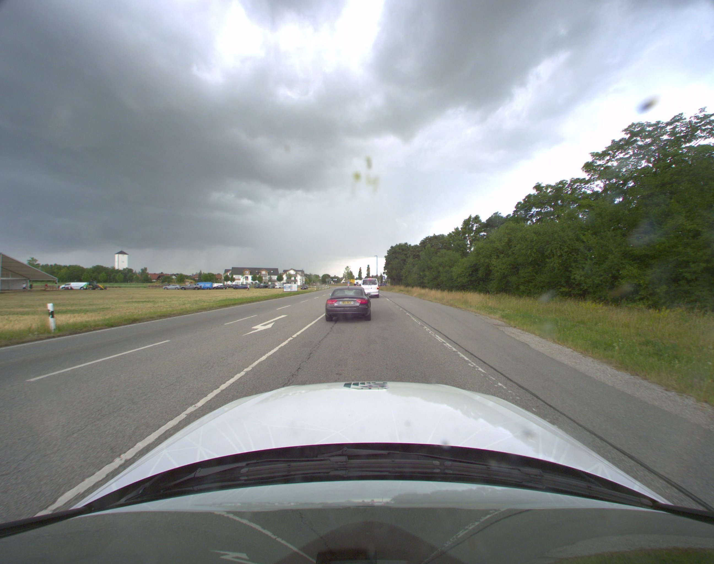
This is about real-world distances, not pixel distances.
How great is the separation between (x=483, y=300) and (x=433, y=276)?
22.4 metres

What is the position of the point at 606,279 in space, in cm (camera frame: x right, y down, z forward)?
(1207, -3, 1321)

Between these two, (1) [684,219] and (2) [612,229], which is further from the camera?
(2) [612,229]

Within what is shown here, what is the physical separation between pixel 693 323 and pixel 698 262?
345 cm

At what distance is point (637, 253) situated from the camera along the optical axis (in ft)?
42.1

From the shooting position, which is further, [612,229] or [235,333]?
[612,229]

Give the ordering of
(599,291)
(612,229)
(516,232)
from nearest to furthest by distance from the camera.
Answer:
(599,291) < (612,229) < (516,232)

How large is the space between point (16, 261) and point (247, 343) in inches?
3312

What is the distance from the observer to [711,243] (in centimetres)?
924

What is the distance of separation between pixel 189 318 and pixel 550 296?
810 inches

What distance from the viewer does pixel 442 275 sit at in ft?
111

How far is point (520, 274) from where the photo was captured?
2242cm

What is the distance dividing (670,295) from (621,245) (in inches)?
153

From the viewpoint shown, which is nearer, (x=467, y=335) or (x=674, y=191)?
(x=467, y=335)

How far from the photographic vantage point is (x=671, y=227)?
34.3 ft

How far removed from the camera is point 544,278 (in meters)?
18.1

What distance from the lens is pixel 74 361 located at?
18.3ft

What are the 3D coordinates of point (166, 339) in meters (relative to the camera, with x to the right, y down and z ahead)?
(-5.62, 1.68, 7.68)

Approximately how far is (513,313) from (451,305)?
20.3ft

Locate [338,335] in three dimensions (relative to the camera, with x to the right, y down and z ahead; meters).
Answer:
(-0.71, 1.59, 7.91)

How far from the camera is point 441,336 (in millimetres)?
7327

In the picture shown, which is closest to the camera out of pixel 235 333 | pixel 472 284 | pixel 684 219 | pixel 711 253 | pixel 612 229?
pixel 235 333

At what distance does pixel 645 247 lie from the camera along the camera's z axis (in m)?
12.3
